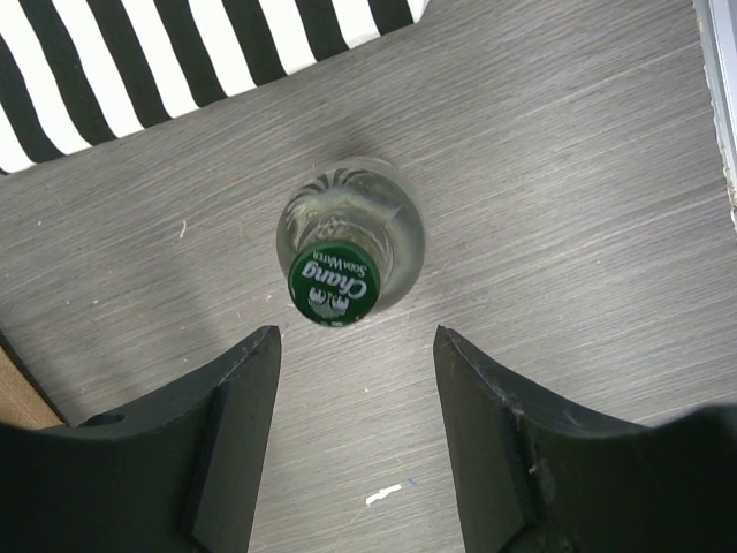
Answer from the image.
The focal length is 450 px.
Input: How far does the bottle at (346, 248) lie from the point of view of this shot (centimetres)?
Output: 12.6 cm
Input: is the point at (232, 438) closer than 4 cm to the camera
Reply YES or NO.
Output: NO
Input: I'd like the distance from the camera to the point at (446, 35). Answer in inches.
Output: 10.1 in
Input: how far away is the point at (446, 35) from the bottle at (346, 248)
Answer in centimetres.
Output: 19.2 cm
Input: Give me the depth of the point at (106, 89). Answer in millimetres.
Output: 270 mm
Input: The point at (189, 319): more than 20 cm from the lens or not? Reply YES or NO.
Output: YES
